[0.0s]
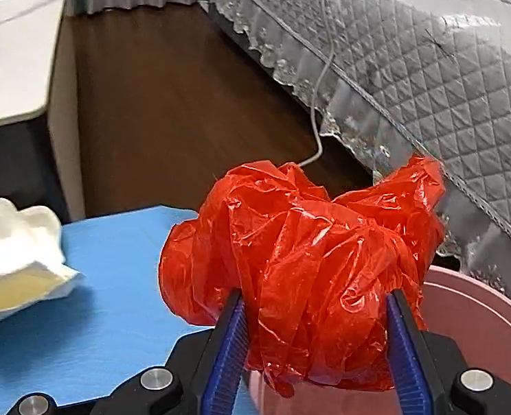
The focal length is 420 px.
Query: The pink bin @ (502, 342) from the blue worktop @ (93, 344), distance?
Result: Somewhere around 32.5 cm.
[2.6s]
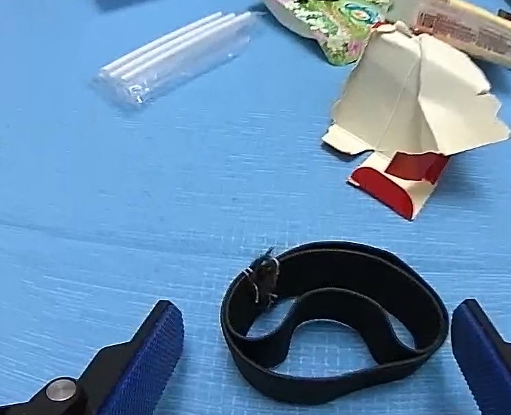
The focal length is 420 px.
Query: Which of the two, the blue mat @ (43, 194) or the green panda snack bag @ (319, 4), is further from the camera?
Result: The green panda snack bag is the more distant one.
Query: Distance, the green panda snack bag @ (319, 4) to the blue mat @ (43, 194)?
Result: The distance is about 18.6 cm.
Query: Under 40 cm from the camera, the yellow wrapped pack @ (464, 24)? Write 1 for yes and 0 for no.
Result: 1
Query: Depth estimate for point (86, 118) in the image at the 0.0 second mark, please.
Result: Point (86, 118) in the image at the 0.0 second mark sits about 106.1 cm away.
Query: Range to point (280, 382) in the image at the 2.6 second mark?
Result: Point (280, 382) in the image at the 2.6 second mark sits about 10.9 cm away.
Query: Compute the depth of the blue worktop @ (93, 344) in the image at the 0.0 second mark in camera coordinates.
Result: 23.5 cm.
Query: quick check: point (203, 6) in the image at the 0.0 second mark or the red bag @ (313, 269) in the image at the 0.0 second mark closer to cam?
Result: The nearer one is the red bag @ (313, 269) in the image at the 0.0 second mark.
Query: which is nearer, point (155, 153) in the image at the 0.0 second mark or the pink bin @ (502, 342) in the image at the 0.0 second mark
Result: The pink bin @ (502, 342) in the image at the 0.0 second mark is nearer.
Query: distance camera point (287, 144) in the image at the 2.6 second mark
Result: The depth is 18.5 cm.
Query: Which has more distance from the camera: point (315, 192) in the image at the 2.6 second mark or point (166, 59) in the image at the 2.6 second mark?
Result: Farther: point (166, 59) in the image at the 2.6 second mark
